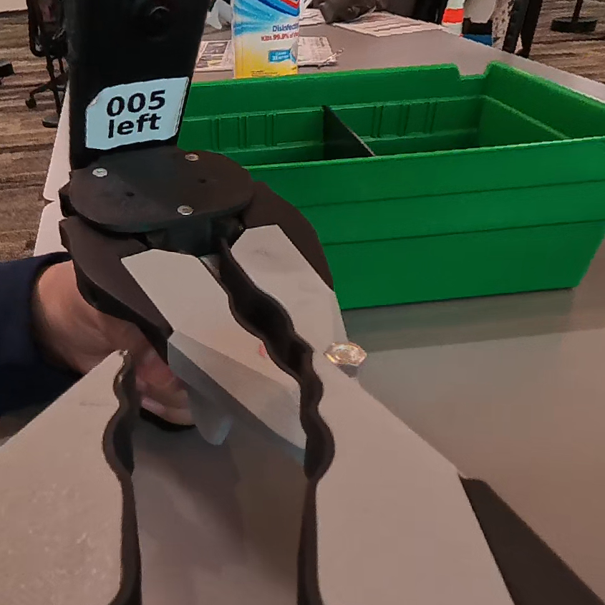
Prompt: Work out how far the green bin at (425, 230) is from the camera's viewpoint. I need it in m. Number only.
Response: 0.372

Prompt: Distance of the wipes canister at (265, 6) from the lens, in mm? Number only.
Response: 741

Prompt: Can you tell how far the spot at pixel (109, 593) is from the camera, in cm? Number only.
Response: 6.5

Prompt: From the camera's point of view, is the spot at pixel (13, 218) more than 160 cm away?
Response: yes

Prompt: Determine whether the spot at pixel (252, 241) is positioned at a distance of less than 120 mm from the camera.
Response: no

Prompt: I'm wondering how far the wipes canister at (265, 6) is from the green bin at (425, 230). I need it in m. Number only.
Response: 0.485

